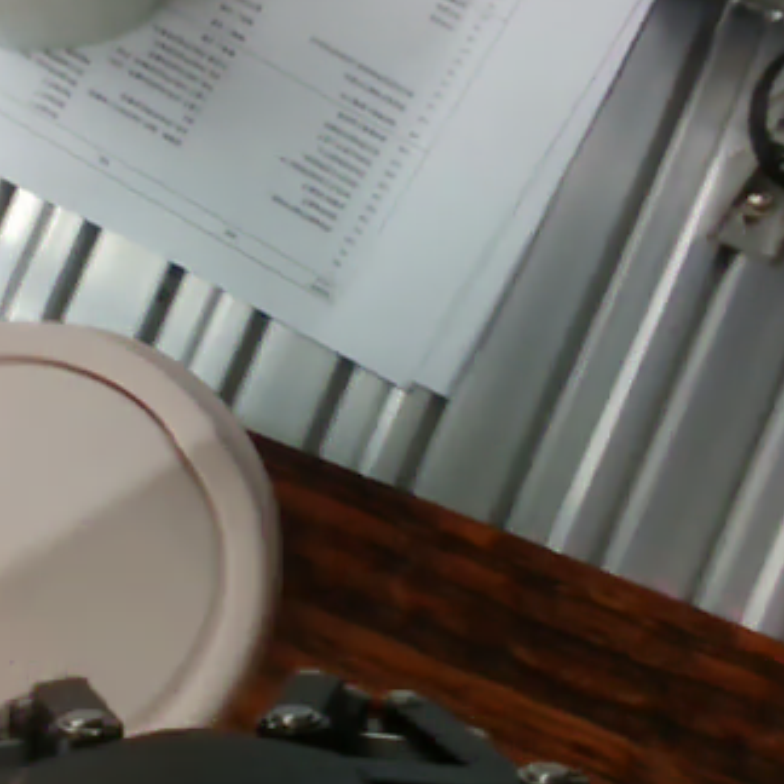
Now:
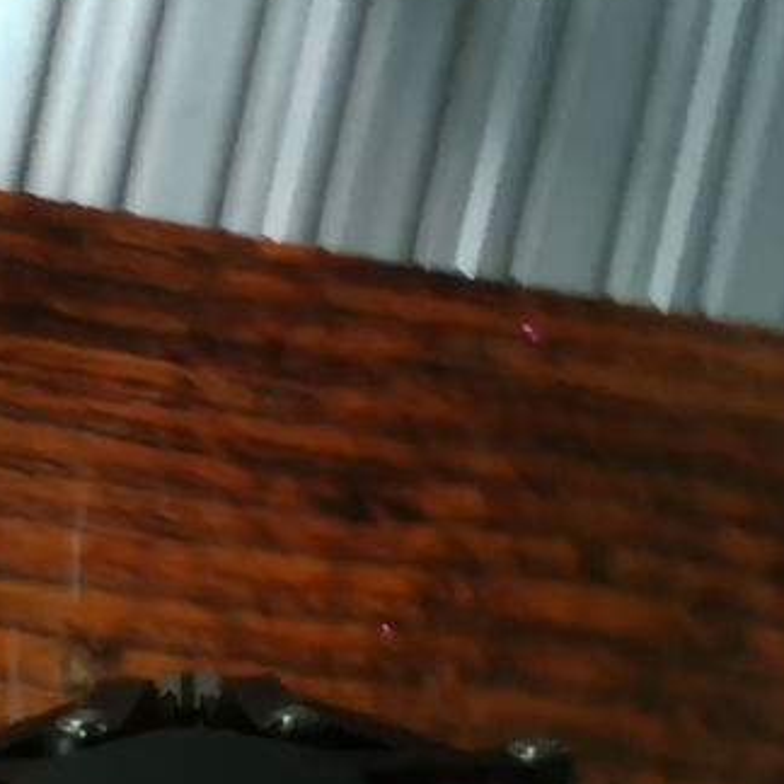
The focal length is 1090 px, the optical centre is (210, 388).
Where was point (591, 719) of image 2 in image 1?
out of view
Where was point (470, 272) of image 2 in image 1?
out of view
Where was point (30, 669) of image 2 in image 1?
out of view
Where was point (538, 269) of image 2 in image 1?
out of view
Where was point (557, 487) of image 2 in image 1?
out of view
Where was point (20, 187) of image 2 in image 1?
[502, 524]
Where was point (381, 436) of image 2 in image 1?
out of view
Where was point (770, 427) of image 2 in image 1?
out of view
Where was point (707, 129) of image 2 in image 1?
out of view
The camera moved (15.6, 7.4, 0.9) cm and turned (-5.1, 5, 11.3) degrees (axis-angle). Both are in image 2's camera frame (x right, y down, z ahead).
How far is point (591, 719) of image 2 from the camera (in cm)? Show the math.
Match in image 1: out of view, so can't triangulate
Estimated depth: about 44.0 cm
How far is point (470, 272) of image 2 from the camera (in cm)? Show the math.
Match in image 1: out of view, so can't triangulate
Estimated depth: about 43.6 cm
